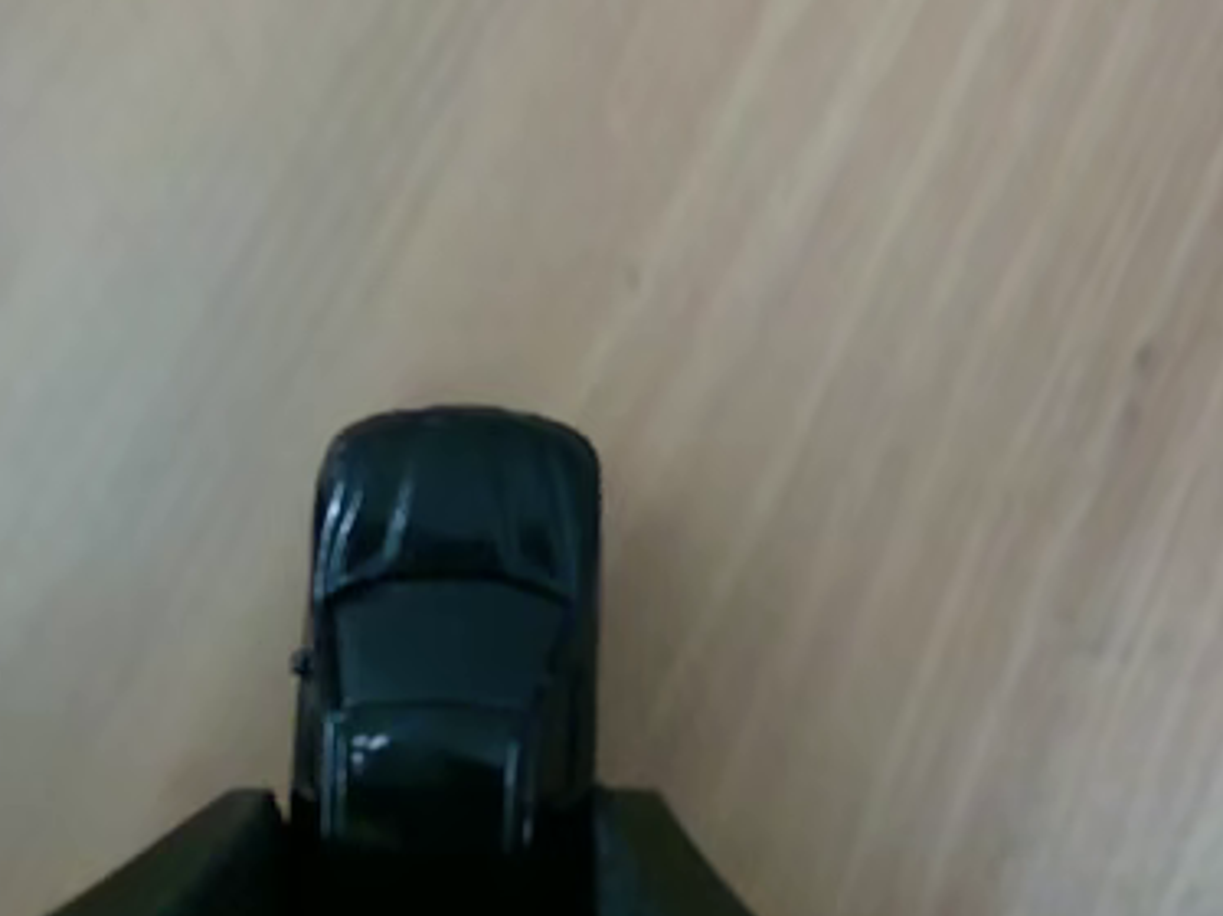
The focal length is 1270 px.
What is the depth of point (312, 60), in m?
0.150
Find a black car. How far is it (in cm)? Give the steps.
Position in the image: (449, 665)
Opposite edges: (292, 786), (590, 793)
Span in the image = √((590 − 292)² + (793 − 786)²) = 298 px
Real span ≈ 2.6 cm
Depth = focal length × real span / span in the image = 1270 × 2.6 / 298 = 11.1 cm
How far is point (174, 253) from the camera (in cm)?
14.6
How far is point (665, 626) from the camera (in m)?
0.139
